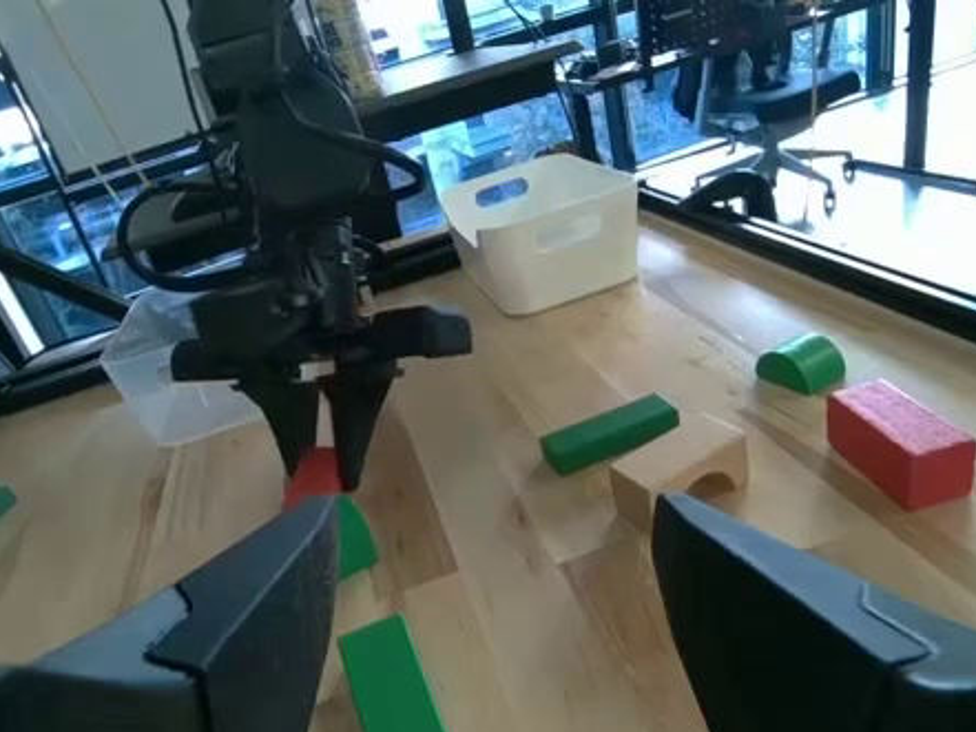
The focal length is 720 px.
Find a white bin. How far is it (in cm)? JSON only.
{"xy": [543, 217], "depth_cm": 56.6}
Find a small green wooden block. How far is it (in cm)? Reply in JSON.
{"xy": [804, 366], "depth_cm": 40.6}
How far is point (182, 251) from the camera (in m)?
1.089
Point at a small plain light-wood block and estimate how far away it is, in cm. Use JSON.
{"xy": [700, 452], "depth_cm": 34.0}
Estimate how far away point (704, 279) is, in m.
0.576
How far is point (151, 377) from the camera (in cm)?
52.9
